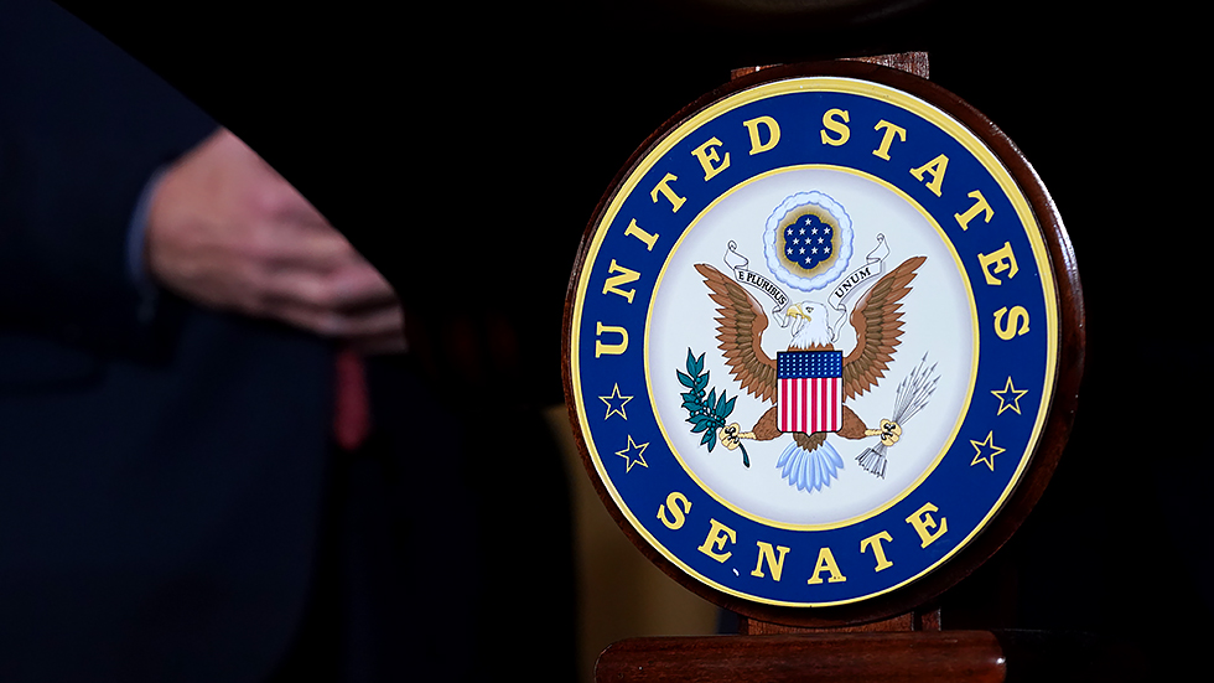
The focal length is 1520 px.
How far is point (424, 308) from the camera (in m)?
1.383
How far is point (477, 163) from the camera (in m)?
1.367
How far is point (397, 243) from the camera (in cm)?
135.8
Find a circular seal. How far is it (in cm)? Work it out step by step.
Pixel: (823, 341)
Endpoints: (773, 619), (872, 68)
Size in pixels = sqrt((872 - 773)^2 + (619 - 68)^2) = 560 px
Actual size ≈ 36.0 cm
Depth = focal length * actual size / size in pixels = 1520 * 36.0 / 560 = 97.7 cm
